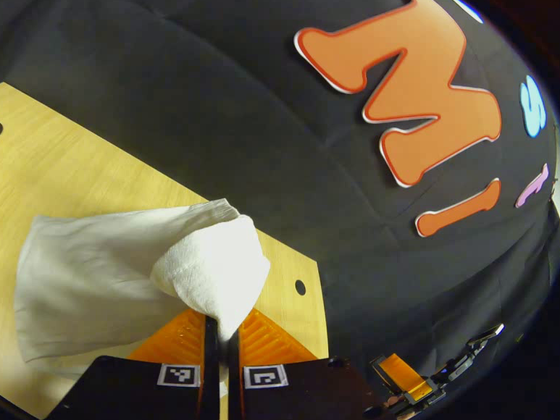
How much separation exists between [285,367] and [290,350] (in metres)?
0.018

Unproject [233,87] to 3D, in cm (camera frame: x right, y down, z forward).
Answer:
(-6.0, -21.2, 30.2)

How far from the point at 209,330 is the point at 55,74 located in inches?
22.53

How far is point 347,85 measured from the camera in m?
0.282

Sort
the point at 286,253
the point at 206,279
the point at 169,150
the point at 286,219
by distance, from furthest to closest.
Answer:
the point at 286,253
the point at 286,219
the point at 169,150
the point at 206,279

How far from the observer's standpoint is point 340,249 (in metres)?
0.674

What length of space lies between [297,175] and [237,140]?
142mm

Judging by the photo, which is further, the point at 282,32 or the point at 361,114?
the point at 361,114

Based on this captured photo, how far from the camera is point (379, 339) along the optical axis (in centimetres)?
95.6

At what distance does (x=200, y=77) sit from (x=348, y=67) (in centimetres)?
22.2

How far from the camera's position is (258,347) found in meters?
0.088

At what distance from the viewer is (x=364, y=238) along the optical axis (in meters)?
0.616

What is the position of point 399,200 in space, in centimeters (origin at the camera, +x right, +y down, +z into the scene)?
(28.1, -2.2, 48.8)

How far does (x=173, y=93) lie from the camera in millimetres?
307

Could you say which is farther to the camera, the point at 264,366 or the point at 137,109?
the point at 137,109

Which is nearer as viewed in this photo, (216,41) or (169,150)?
(216,41)

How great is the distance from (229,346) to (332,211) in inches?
19.30

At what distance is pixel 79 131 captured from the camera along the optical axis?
344 millimetres

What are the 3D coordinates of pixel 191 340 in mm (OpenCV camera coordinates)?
(-36, 69, 84)

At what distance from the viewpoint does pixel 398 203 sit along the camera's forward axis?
1.634 ft

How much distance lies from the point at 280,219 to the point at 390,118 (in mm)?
390

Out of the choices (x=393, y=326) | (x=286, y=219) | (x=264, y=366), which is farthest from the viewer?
(x=393, y=326)

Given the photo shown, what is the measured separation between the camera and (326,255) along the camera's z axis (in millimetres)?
724
